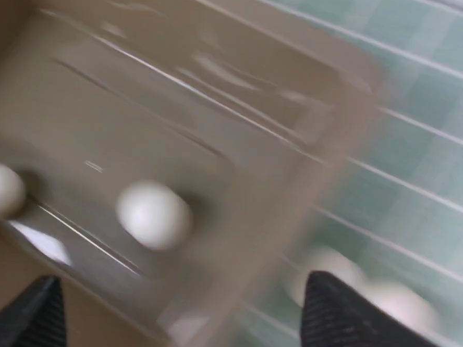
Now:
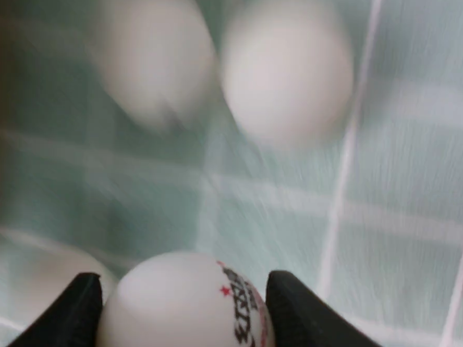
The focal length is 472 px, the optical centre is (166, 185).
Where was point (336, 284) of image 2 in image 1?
out of view
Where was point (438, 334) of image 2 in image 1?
out of view
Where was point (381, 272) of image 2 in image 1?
out of view
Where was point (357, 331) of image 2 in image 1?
on the gripper
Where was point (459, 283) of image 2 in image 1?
out of view
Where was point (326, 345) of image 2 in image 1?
on the gripper
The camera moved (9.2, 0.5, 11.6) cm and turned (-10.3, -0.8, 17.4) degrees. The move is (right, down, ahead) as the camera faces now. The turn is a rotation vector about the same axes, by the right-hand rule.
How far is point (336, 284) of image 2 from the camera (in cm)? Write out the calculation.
In image 1: out of view, so can't triangulate
Depth by eye ~ 19.3 cm
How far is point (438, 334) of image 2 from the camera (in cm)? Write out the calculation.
In image 1: out of view, so can't triangulate
Depth by eye ~ 18.7 cm
